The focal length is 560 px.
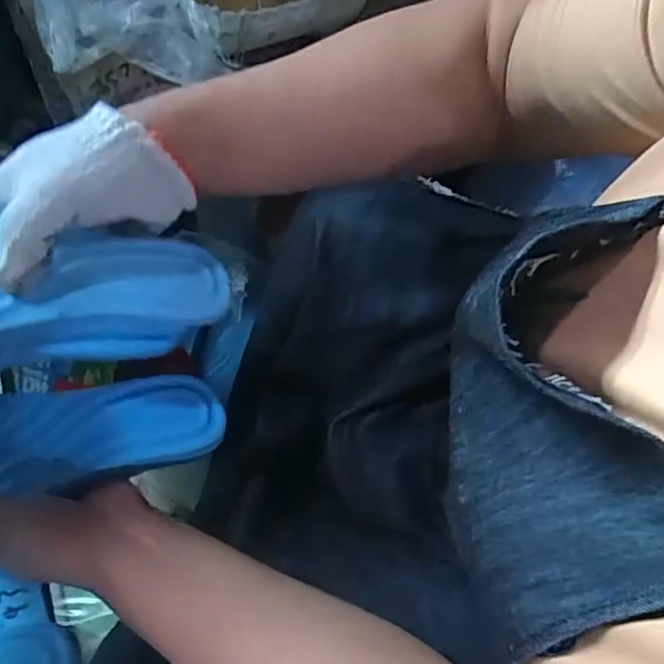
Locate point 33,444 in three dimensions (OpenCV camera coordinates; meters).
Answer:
(-0.180, 0.068, 0.321)

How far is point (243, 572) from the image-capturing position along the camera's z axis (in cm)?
30.1

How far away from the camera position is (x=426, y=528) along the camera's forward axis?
15.78 inches

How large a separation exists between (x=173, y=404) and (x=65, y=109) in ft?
1.06

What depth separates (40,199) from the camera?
274 millimetres

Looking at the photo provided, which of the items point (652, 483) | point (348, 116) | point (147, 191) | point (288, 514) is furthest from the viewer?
point (288, 514)

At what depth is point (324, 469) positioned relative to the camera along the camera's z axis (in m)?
0.46

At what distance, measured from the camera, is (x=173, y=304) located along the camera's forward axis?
12.98 inches

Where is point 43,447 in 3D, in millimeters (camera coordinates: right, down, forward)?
(-174, 70, 322)

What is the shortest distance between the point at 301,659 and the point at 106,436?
6.81 inches

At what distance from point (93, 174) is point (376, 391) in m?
0.28

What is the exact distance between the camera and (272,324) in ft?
1.72

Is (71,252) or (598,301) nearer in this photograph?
(598,301)

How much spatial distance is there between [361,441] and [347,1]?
391 millimetres

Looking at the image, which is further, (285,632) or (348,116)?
(348,116)

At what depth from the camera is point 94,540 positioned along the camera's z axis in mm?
283

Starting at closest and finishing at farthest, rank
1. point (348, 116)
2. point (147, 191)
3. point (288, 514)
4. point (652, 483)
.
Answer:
point (652, 483) < point (147, 191) < point (348, 116) < point (288, 514)

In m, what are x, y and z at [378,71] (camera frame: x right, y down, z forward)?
(0.025, -0.147, 0.342)

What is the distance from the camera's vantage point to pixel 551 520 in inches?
9.09

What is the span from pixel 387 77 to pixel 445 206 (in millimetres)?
179

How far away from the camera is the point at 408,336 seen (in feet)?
1.55

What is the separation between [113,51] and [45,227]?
1.014 feet

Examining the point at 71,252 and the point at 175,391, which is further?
the point at 175,391
